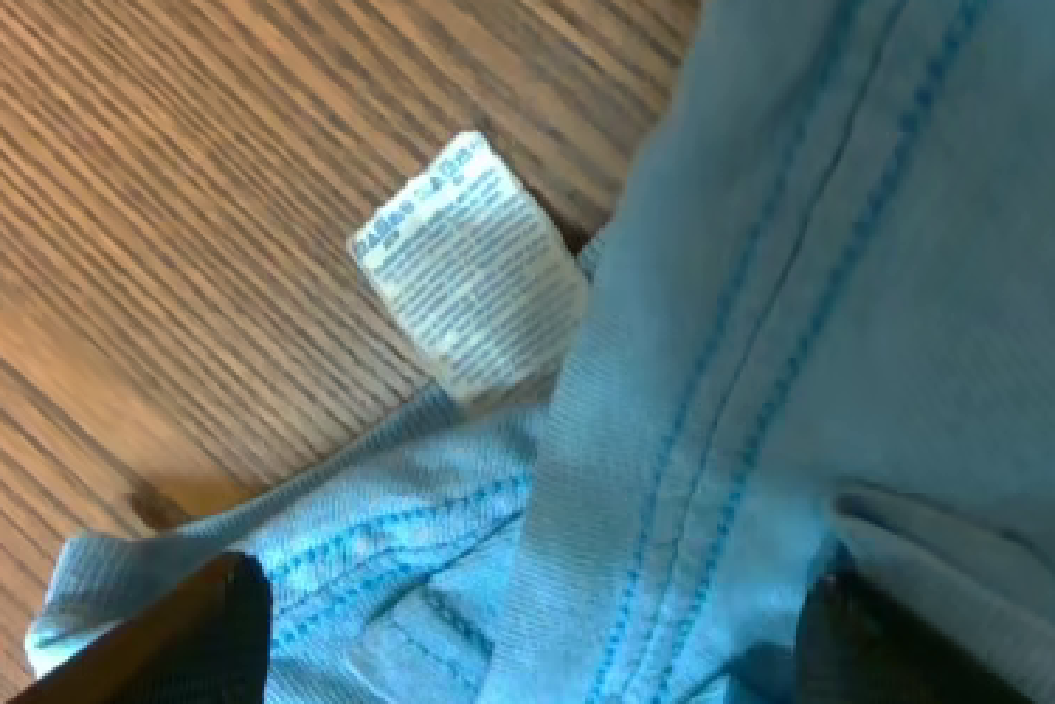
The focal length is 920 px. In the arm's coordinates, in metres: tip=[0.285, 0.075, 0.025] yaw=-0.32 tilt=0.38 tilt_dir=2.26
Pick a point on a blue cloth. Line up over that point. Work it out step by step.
Blue cloth: pixel (1008, 344)
Going straight down, the gripper lands at: (576, 529)
Error right in the picture ~ 0.045 m
Error up in the picture ~ 0.027 m
Picture right, in the arm's axes = (cos(yaw), sin(yaw)) = (cos(-0.32), sin(-0.32)) = (0.949, -0.315)
Picture up, in the arm's axes = (-sin(yaw), cos(yaw)) = (0.315, 0.949)
Move = error right * picture right + error up * picture up = 0.045 * (0.949, -0.315) + 0.027 * (0.315, 0.949) = (0.051, 0.011) m
Goal = tip + move = (0.285, 0.075) + (0.051, 0.011) = (0.336, 0.086) m
Length of the move = sqrt(0.051**2 + 0.011**2) = 0.052 m
Already lined up (within 0.02 m)? 0.052 >= 0.02, so no
